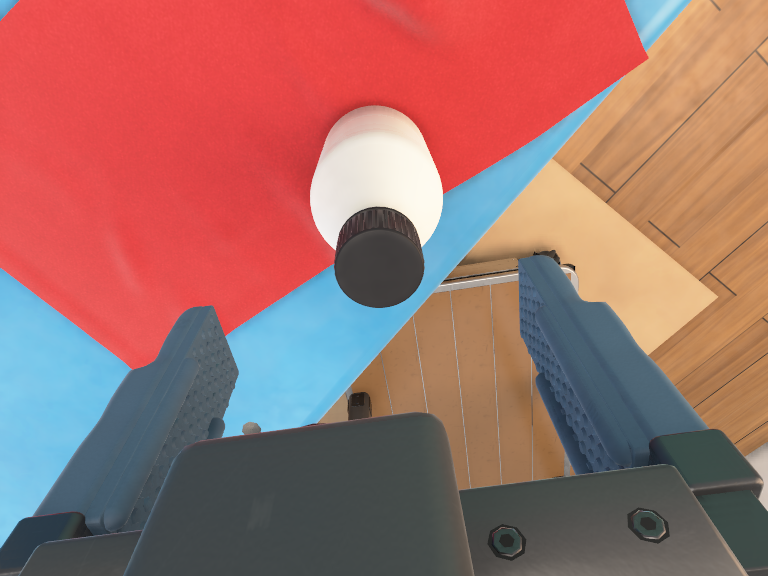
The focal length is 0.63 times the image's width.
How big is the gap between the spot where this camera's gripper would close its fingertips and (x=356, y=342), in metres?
0.294

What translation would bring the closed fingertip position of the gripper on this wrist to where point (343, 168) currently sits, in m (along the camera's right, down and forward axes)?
(-0.016, -0.070, 0.090)

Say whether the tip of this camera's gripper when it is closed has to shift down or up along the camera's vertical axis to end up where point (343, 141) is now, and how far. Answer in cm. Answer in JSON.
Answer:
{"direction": "up", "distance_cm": 8.8}

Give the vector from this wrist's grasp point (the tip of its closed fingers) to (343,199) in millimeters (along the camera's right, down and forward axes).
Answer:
(-15, -53, 80)

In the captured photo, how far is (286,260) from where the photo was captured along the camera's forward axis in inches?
15.79

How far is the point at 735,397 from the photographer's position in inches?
57.66

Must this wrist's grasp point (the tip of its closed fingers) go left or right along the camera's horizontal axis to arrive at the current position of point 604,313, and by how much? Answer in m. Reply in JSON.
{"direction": "right", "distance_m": 0.057}

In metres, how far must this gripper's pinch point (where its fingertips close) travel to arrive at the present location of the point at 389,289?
0.053

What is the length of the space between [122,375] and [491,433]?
1.055 m

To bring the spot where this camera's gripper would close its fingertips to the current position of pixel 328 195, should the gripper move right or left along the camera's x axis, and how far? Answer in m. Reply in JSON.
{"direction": "left", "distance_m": 0.024}

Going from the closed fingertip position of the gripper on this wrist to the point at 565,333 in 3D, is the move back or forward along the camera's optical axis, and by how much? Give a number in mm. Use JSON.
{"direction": "back", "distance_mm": 44}

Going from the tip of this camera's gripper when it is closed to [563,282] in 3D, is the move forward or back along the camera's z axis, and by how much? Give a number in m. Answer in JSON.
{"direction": "back", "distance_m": 0.026}

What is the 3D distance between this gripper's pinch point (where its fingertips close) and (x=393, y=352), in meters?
1.027

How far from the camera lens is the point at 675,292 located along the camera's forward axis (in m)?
1.273

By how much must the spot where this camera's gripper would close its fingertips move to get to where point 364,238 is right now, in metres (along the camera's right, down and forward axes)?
(-0.004, -0.030, 0.039)

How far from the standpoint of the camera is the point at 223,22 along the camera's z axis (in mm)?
316

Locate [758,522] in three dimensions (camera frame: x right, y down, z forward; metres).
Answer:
(0.053, 0.033, 0.070)

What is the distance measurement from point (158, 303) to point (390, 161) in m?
0.272

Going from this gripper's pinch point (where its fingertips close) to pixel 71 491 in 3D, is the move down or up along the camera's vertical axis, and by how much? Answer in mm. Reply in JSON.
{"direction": "down", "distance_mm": 29}

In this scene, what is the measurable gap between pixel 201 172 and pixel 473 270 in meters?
0.831
